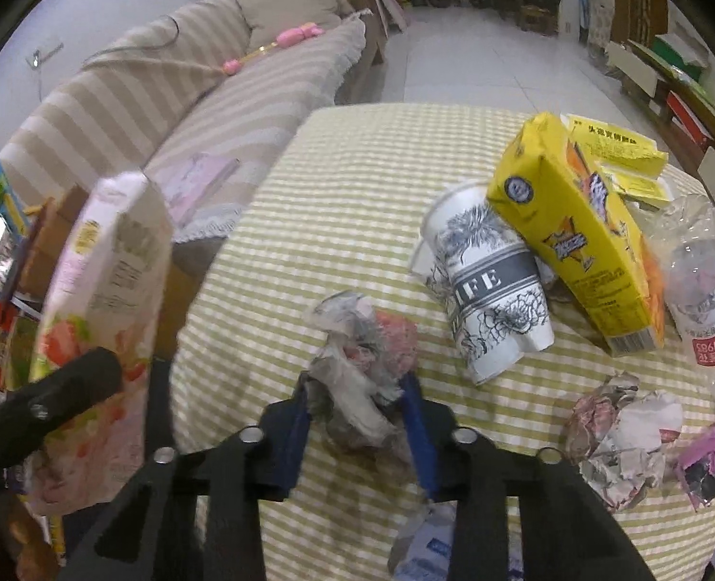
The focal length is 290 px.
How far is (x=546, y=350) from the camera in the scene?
149mm

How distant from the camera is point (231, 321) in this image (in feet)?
0.709

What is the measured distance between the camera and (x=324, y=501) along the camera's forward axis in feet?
0.468

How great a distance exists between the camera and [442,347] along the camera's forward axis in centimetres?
16.9

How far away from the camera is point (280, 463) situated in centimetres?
6.8

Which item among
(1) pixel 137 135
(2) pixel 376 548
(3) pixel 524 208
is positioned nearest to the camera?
(3) pixel 524 208

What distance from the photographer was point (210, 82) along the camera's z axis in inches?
33.60

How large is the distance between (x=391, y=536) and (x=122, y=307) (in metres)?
0.179

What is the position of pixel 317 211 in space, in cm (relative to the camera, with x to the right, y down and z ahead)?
(-3.5, -6.8, 24.6)

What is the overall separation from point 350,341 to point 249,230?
18.3 centimetres

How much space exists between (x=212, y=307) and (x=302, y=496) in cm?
16.4

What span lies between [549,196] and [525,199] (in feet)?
0.035

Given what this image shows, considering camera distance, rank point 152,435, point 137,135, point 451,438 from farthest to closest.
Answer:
point 137,135 > point 152,435 > point 451,438

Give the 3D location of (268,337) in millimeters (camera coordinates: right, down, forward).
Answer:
(-64, 33, 202)

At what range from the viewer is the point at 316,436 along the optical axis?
0.535 feet

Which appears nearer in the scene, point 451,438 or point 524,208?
point 451,438

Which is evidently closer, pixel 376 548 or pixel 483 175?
pixel 376 548

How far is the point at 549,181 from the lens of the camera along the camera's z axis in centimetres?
8.5

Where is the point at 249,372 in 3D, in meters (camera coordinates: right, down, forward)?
(-0.077, 0.058, 0.193)

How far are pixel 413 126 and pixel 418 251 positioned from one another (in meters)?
0.190

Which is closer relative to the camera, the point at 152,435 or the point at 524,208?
the point at 524,208

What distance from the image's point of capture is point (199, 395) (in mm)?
193

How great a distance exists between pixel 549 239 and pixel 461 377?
9.4 cm
